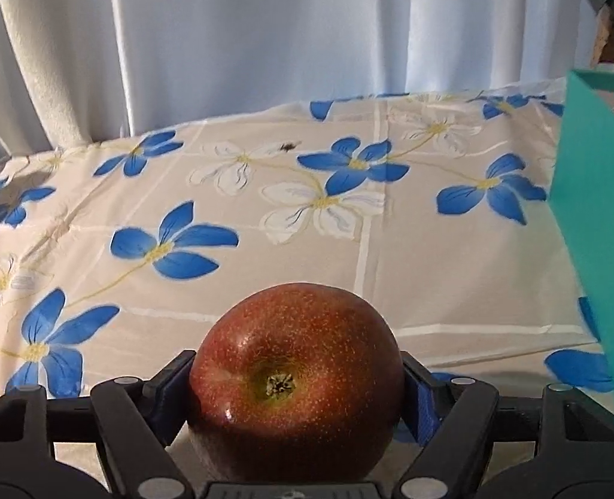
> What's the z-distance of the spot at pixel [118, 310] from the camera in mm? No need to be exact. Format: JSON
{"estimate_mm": 274}
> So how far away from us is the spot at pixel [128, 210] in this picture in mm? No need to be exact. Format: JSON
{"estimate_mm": 376}
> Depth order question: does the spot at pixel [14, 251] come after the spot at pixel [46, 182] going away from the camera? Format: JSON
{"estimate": false}
